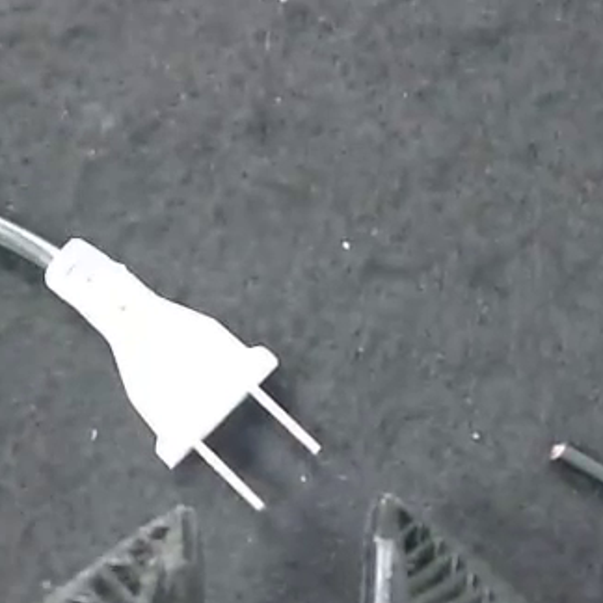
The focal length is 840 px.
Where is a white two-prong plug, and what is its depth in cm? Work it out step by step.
Location: (187, 371)
Opposite edges: (146, 420), (208, 316)
Size in pixels = √((208 - 146)² + (420 - 316)²) = 121 px
Actual size ≈ 2.0 cm
Depth = focal length · actual size / size in pixels = 840 · 2.0 / 121 = 13.9 cm
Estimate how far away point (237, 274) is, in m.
0.146
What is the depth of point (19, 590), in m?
0.143
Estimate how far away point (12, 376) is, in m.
0.145
